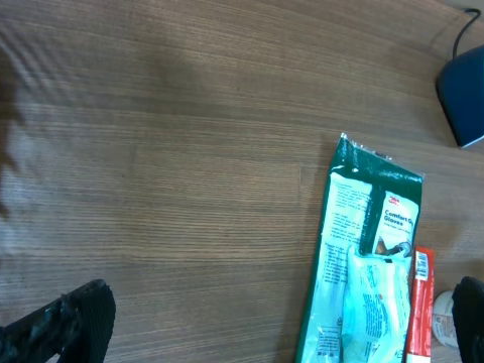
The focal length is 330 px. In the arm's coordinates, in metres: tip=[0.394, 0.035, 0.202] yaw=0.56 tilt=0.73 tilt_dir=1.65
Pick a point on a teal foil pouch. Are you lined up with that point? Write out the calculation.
Teal foil pouch: pixel (374, 190)
Spot straight below the gripper: (190, 259)
Gap right in the picture ≈ 0.197 m
Gap up in the picture ≈ 0.075 m
Picture right, in the arm's axes = (cos(yaw), sin(yaw)) = (cos(0.56), sin(0.56)) = (0.847, 0.531)
Picture up, in the arm's axes = (-sin(yaw), cos(yaw)) = (-0.531, 0.847)
Move = gap right * picture right + gap up * picture up = 0.197 * (0.847, 0.531) + 0.075 * (-0.531, 0.847) = (0.127, 0.168) m
New position = tip + move = (0.394, 0.035) + (0.127, 0.168) = (0.521, 0.203) m
Distance to move = sqrt(0.127^2 + 0.168^2) = 0.211 m
Lined up (within 0.02 m)? 0.211 >= 0.02, so no
